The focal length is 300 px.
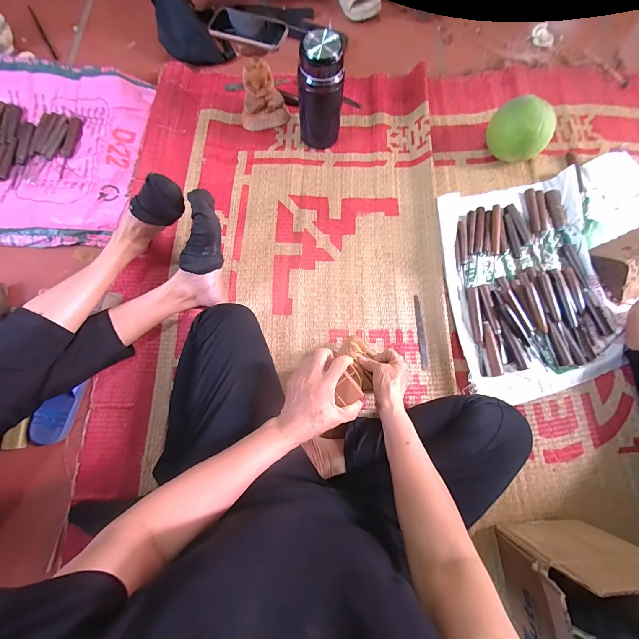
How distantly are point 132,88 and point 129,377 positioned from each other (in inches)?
27.61

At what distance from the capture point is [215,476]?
0.366 metres

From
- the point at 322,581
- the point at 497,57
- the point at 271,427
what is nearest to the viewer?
the point at 322,581

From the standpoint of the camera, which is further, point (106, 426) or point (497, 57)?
point (497, 57)

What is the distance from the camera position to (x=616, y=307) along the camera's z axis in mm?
648

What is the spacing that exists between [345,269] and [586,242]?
0.545 meters

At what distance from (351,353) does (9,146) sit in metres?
0.947

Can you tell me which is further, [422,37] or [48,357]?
[422,37]

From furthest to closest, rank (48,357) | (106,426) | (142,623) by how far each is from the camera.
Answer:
(106,426) > (48,357) > (142,623)

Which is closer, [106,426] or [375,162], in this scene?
[106,426]

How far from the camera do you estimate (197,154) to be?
0.727 meters

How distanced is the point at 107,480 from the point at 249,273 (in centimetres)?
47.8

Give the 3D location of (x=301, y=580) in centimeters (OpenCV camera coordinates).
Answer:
(-1.4, 19.8, 22.7)

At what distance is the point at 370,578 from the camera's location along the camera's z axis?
24.4cm

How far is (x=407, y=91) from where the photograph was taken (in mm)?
765

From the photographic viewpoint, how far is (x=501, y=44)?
81.6 centimetres

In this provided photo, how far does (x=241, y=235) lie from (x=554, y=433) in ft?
2.552

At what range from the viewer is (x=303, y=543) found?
0.894 feet

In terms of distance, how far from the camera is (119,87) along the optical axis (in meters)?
0.721

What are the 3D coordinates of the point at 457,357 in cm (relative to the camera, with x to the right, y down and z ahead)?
(28.8, 7.8, 62.5)

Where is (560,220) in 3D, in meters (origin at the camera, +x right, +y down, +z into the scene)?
(0.553, -0.227, 0.686)

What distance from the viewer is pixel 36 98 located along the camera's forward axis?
2.400ft

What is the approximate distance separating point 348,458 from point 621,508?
0.527 meters
